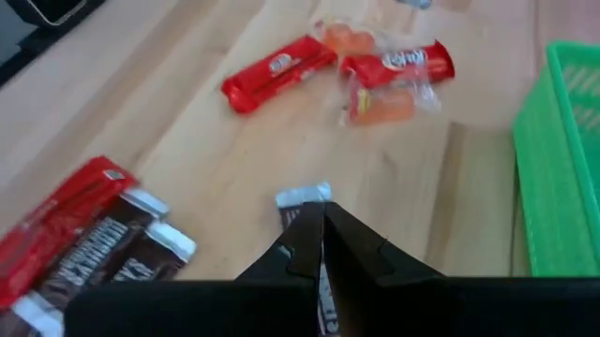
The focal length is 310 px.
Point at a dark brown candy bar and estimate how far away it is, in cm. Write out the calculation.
Location: (161, 253)
Edges: (133, 247), (174, 274)
Span in pixels = √((174 - 133)² + (274 - 247)²) = 49 px
Physical span ≈ 2.7 cm
Distance = focal length × physical span / span in pixels = 310 × 2.7 / 49 = 17.1 cm
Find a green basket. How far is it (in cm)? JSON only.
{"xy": [557, 123], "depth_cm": 14.8}
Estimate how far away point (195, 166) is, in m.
0.19
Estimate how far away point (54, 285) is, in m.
0.15
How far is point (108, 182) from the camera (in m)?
0.17
